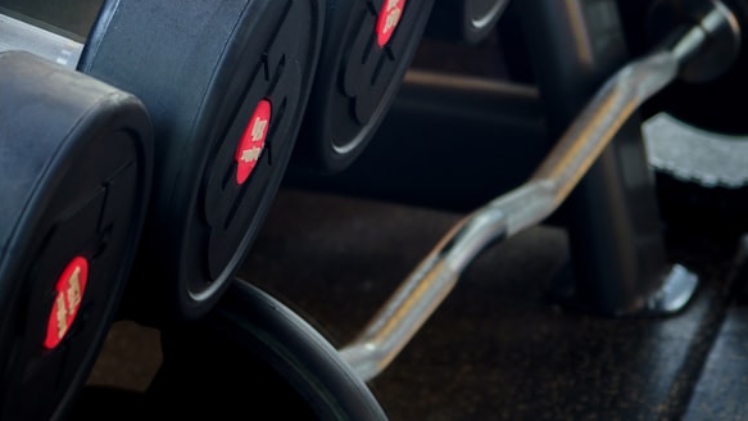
[request] Compute the real length of the red circular sticker at column 67, row 300. I need it in millimeters. Number only.
[reply] 40
[request] Guess how far the dumbbell at column 143, row 37 is from the lens. I need it in millimeters. Number only.
[reply] 1167
[request] Let me know the depth of the red circular sticker at column 67, row 300. I need it in millimeters. Number only.
[reply] 1135
[request] How far do you reckon the red circular sticker at column 67, row 300 is from the dumbbell at column 143, row 37? I need it in millimeters. Number only.
[reply] 116
